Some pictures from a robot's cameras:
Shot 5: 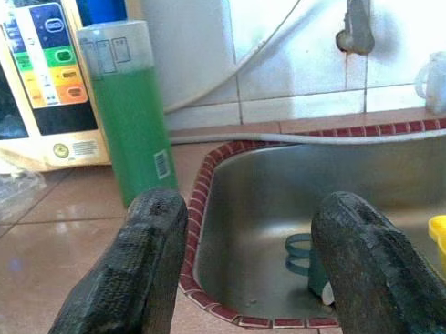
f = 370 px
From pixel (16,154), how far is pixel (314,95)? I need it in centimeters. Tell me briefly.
It's about 41.4 centimeters.
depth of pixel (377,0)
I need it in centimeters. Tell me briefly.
Roughly 50.8 centimeters from the viewpoint.
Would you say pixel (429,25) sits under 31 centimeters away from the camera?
No.
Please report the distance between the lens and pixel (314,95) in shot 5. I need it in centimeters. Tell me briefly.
I'd say 56.4 centimeters.
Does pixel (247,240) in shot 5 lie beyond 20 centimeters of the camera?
Yes.
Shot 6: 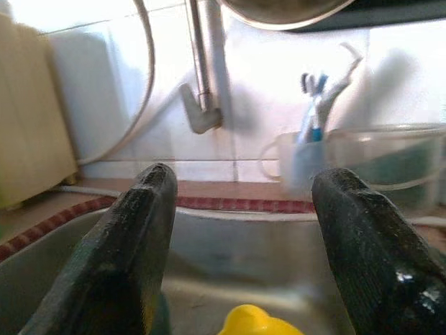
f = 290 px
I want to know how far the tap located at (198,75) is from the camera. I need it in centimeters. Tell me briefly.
The depth is 40.9 centimeters.
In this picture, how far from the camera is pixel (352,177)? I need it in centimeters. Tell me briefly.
Approximately 8.9 centimeters.
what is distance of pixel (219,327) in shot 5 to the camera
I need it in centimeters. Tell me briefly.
It's roughly 21.2 centimeters from the lens.
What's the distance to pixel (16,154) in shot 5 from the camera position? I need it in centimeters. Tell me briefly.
Estimated at 43.1 centimeters.
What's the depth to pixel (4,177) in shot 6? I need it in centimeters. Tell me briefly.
Maybe 41.1 centimeters.
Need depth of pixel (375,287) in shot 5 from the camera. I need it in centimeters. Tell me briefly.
Somewhere near 6.9 centimeters.
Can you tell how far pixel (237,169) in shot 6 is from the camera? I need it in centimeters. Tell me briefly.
It's about 47.3 centimeters away.
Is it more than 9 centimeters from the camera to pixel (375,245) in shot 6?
No.
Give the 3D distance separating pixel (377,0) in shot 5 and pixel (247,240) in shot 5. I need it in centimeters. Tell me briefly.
roughly 37.3 centimeters
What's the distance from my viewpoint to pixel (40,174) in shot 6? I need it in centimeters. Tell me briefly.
Around 46.5 centimeters.
